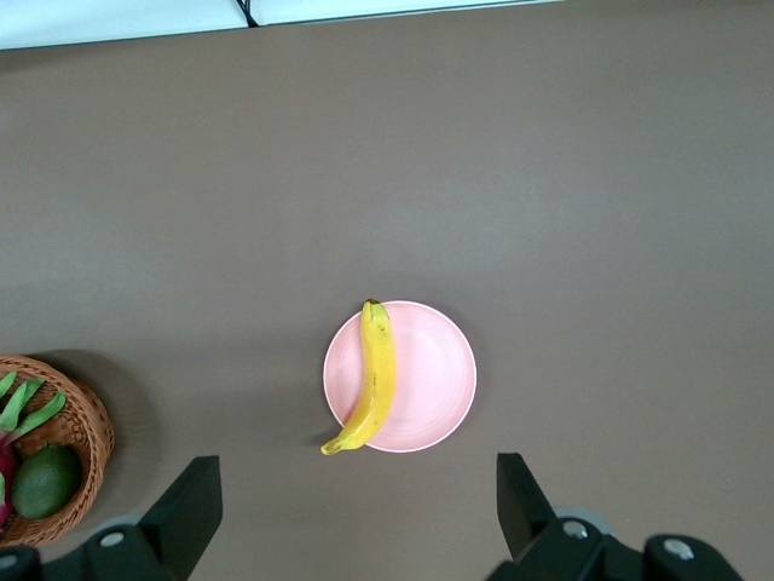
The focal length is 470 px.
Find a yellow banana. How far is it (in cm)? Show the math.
Pixel: (380, 362)
Edges: (349, 450), (389, 316)
Apparent size = sqrt((389 - 349)**2 + (450 - 316)**2) = 140 px
Actual size ~ 17.8 cm
Depth = focal length * actual size / apparent size = 470 * 17.8 / 140 = 59.8 cm
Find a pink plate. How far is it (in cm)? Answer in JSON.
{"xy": [437, 363], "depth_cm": 61.5}
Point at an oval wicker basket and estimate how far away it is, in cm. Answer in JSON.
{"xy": [81, 426], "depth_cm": 62.1}
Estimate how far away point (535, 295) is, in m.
0.615
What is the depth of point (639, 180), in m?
0.604
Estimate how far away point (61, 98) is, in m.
0.618
